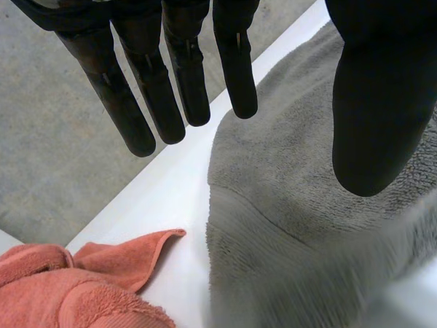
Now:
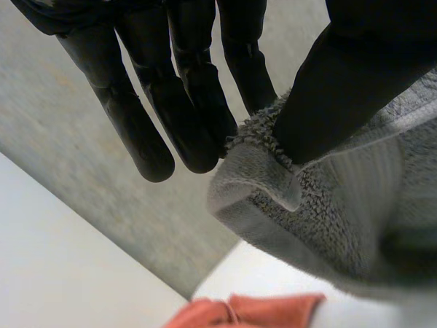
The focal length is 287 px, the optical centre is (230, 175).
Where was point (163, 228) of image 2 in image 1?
[16, 171]
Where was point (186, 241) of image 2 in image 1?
[49, 188]
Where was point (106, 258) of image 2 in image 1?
out of view
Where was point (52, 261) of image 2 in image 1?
out of view
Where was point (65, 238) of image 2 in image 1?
out of view
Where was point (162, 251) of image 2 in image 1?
[16, 200]
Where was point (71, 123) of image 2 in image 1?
out of view
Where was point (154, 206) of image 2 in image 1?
out of view
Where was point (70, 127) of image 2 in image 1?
out of view
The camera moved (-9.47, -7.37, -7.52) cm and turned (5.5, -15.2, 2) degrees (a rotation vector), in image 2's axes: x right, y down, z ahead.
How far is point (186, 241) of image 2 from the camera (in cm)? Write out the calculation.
Same point in image 1: (49, 188)
Lens distortion: small
With the camera's turn undone = (49, 188) rotated by (-5.5, 15.2, -2) degrees = (142, 217)
Parallax in x = 142 - 186 = -44 px
Pixels from centre = 142 - 230 = -88 px
Depth = (focal length * move right - pixels from centre * move ahead) / parallax = (287 * (-9.47) - (-88) * (-7.52)) / (-44) = (-2717.89 - 661.76) / (-44) = -3379.65 / (-44) = 76.8 cm
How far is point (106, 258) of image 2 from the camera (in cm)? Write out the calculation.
Same point in image 1: out of view, so can't triangulate
Depth by eye ~ 64.8 cm
